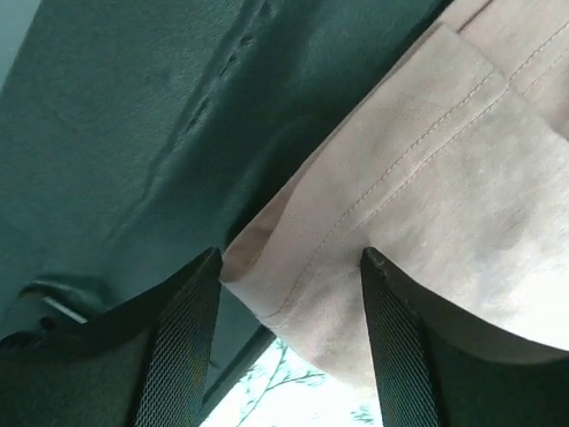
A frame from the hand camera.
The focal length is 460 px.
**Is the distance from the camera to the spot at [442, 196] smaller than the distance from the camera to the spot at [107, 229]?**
Yes.

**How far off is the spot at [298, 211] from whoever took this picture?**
Somewhere near 140 millimetres.

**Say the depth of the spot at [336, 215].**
Estimated at 139 millimetres.

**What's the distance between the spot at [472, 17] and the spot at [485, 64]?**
13 millimetres

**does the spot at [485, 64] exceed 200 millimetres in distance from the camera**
No.

